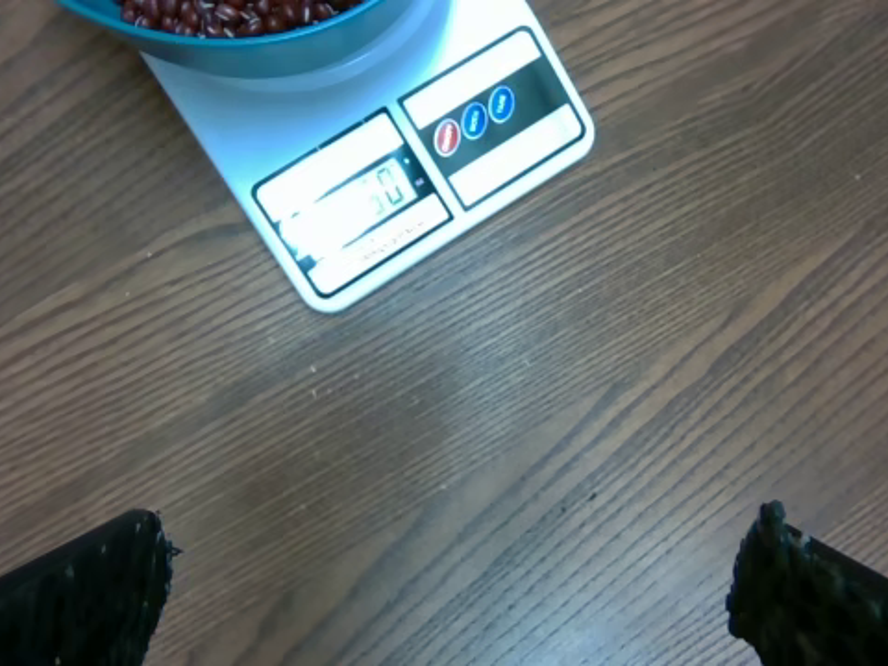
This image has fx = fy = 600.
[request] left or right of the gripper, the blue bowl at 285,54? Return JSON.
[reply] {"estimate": "left"}
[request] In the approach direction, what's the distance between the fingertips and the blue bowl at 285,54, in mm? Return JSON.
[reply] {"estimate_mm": 149}
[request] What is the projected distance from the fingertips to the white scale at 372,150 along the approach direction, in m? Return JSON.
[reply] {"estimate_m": 0.194}
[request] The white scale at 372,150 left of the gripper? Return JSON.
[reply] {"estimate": true}
